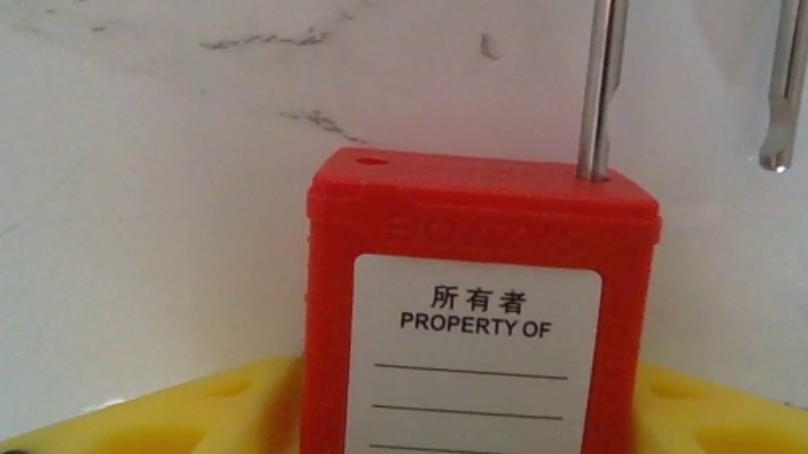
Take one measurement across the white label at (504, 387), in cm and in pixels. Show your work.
Actual span ~ 2.6 cm
Edge pixels: (350, 376), (588, 393)
Span in pixels = sqrt((588 - 350)**2 + (393 - 376)**2) = 239 px
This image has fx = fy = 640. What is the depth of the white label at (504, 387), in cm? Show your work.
Depth = focal length * actual span / span in pixels = 640 * 2.6 / 239 = 7.0 cm
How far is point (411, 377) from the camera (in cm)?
6.9
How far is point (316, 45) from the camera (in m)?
0.084
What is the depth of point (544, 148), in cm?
8.7
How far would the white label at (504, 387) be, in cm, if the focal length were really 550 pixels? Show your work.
Depth = focal length * actual span / span in pixels = 550 * 2.6 / 239 = 6.0 cm
